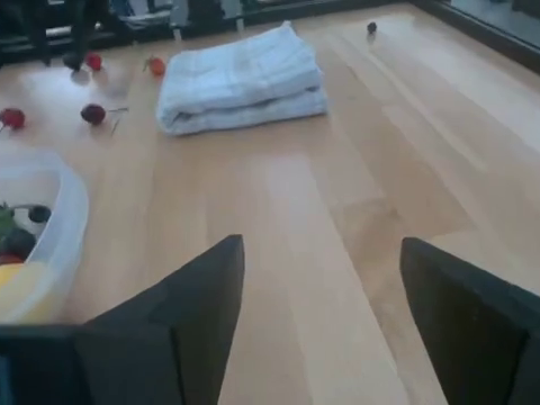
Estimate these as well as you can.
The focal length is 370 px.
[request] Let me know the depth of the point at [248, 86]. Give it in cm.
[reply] 36.0 centimeters
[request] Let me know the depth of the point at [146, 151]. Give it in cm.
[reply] 37.0 centimeters
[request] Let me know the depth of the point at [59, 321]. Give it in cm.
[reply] 23.0 centimeters
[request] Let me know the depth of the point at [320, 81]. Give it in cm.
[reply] 35.7 centimeters
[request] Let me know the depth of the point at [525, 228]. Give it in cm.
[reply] 23.5 centimeters
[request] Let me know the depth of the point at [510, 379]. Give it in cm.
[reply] 6.0 centimeters
